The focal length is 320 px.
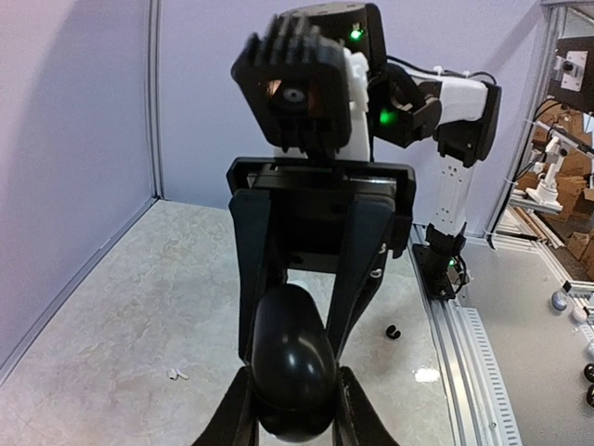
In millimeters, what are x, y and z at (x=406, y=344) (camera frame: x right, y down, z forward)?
(202, 224, 513)

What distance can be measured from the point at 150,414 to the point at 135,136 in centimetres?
67.2

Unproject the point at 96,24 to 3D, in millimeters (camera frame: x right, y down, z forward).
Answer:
(-408, -399, 477)

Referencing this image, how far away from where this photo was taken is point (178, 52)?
2.333 ft

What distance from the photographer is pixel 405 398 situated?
0.417m

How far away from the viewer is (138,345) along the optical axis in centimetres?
44.8

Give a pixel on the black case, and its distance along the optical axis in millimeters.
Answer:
[292,362], 78 millimeters

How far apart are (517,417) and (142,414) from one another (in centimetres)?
58.7

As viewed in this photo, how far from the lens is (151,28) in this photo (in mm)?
668

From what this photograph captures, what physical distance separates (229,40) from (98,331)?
70.0 cm

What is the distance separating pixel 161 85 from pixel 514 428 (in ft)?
3.579

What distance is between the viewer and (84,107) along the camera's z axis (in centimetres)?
52.6

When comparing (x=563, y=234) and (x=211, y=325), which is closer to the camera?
(x=211, y=325)

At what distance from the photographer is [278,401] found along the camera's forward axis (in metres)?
0.075

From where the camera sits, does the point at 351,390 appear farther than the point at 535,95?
No

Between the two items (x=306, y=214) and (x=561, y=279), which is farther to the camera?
(x=561, y=279)

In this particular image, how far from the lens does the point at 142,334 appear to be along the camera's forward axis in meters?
0.467

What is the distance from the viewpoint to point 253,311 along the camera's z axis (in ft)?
0.428
